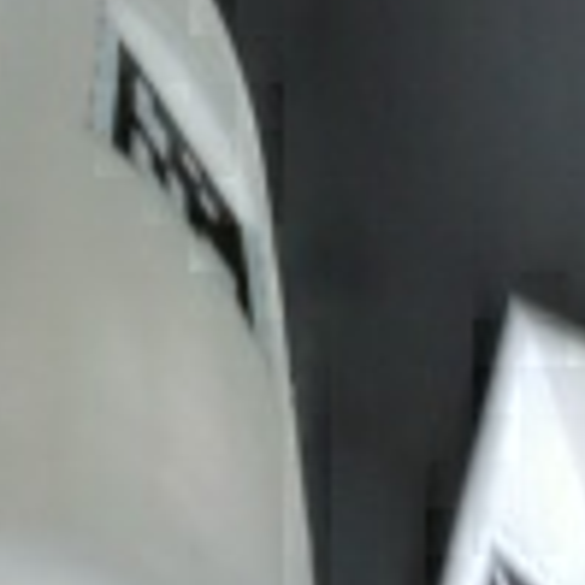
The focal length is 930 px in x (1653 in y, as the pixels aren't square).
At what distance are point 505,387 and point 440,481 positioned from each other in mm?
23

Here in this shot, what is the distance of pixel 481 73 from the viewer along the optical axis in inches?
8.74

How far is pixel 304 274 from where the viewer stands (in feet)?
0.747

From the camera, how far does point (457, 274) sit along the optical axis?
0.757ft

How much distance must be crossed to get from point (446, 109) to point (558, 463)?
0.180 feet

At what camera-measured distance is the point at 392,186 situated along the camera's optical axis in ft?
0.739

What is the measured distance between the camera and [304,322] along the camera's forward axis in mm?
230

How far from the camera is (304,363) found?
0.232 m

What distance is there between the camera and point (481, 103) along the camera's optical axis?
0.732 ft

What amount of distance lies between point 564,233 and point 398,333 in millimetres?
42

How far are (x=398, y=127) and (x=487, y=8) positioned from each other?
2.5 cm

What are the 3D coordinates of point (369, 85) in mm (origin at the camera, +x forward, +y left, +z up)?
(220, -18, 27)

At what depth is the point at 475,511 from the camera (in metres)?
0.236

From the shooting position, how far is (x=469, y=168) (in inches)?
8.90

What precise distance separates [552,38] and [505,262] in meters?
0.032

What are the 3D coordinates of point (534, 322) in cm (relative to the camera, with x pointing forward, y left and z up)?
(23.0, -5.9, -0.4)

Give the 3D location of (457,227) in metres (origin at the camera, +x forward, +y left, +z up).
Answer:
(0.229, -0.040, 0.009)
